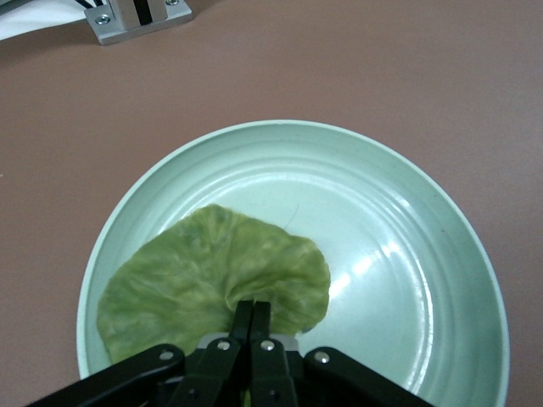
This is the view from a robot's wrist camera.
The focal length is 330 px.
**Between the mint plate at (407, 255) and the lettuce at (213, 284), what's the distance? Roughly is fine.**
11 centimeters

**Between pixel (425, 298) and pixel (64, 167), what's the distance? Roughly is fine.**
23 centimeters

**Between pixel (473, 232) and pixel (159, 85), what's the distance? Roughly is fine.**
23 centimeters

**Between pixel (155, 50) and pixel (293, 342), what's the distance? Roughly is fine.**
24 centimeters

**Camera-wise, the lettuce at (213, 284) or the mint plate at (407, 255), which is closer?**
The lettuce

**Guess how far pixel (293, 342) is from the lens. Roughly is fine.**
13 centimeters

